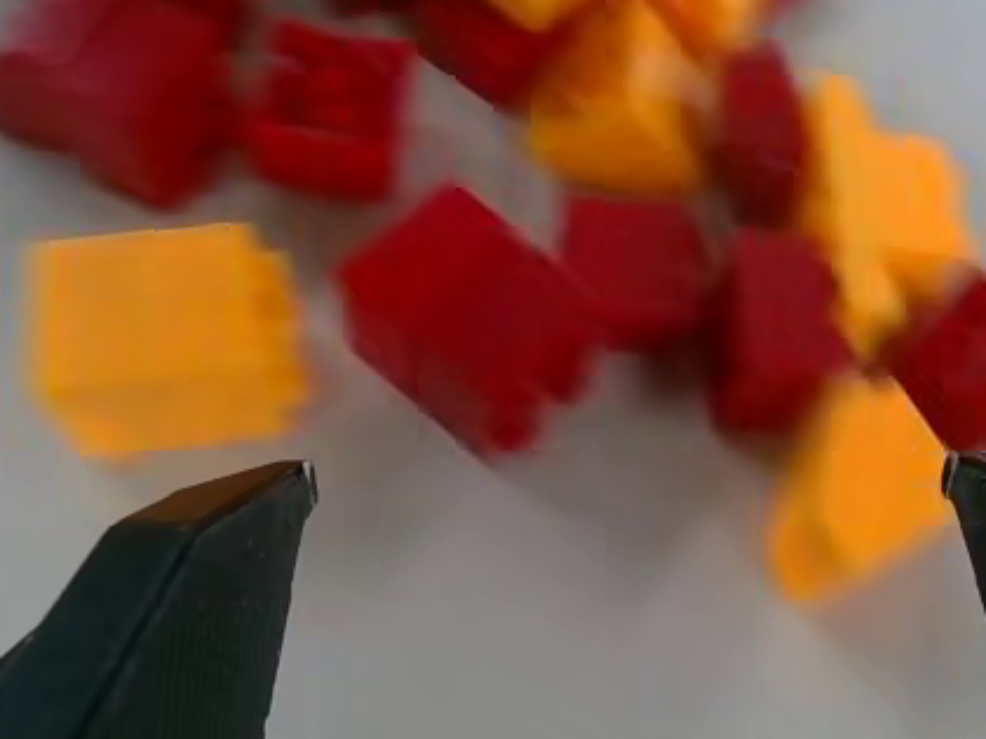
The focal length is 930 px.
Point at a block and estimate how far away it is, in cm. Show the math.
Pixel: (160, 329)
Endpoints: (149, 231), (175, 446)
Size in pixels = sqrt((175 - 149)**2 + (446 - 231)**2) = 217 px
Physical size ~ 3.7 cm
Depth = focal length * physical size / size in pixels = 930 * 3.7 / 217 = 15.9 cm
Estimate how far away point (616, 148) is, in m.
0.206
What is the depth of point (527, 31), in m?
0.205
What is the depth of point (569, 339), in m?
0.168
